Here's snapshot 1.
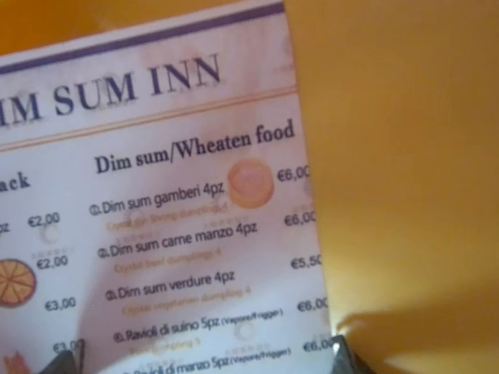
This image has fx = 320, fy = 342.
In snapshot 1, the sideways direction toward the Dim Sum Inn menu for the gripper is left.
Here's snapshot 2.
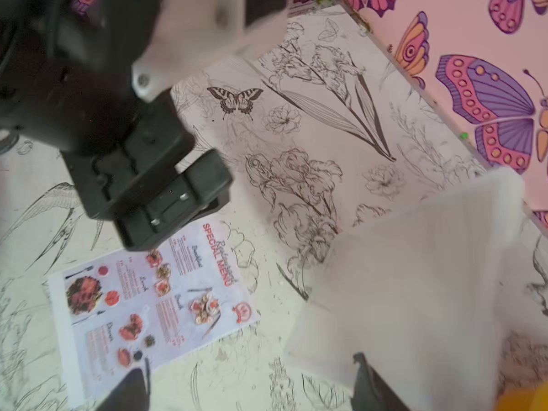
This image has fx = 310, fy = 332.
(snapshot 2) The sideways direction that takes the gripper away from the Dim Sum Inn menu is right.
